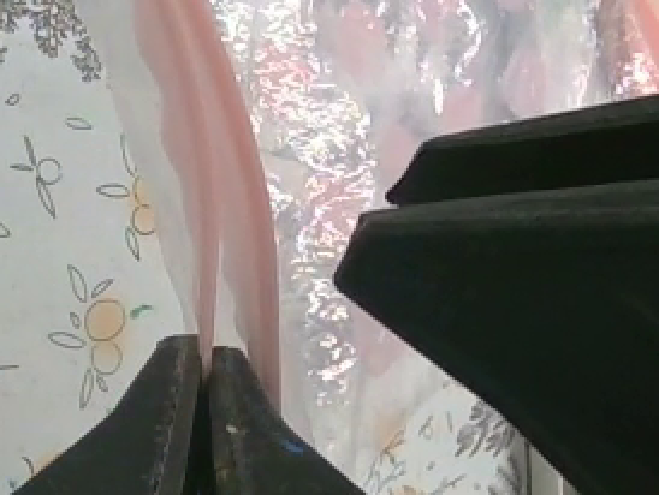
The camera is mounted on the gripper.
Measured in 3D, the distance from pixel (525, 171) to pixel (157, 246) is 13.9 cm.
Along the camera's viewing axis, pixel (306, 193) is 30.1 cm out.
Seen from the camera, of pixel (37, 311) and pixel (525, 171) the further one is pixel (37, 311).
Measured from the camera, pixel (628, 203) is 10.4 cm away.
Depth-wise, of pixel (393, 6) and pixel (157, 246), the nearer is pixel (157, 246).
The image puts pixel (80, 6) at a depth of 23.2 cm.
